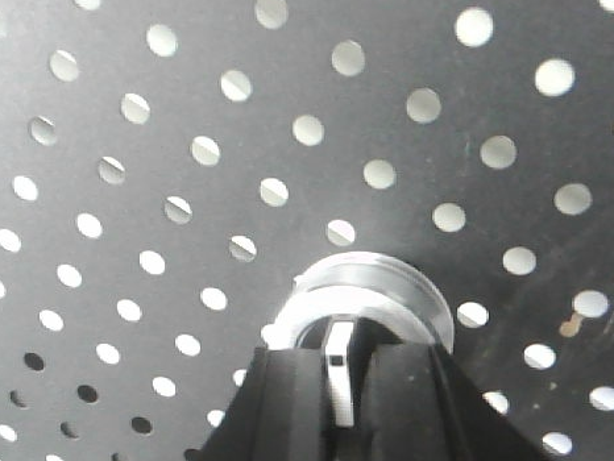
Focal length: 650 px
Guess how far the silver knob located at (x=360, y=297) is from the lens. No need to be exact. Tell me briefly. About 5 inches from the camera.
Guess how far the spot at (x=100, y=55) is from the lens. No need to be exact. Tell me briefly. About 5 inches from the camera.
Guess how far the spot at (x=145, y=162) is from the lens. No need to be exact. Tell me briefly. About 6 inches from the camera.
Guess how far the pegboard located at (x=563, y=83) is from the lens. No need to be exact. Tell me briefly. About 4 inches from the camera.
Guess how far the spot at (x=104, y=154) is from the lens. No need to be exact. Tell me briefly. About 6 inches from the camera.
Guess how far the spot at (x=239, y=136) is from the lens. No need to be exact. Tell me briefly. About 5 inches from the camera.
